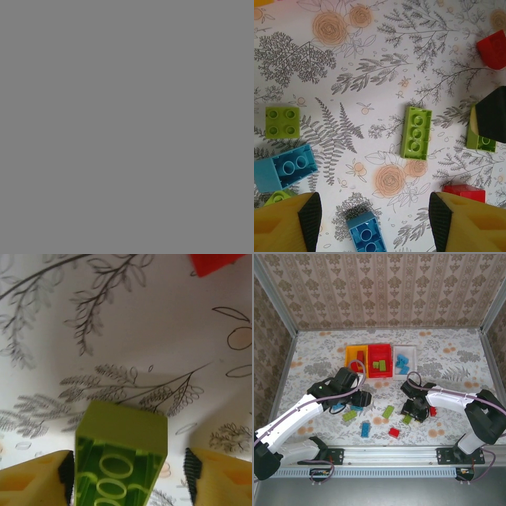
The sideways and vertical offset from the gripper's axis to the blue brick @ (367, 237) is 0.007 meters left and 0.133 meters down.
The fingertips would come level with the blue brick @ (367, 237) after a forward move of 0.078 meters.
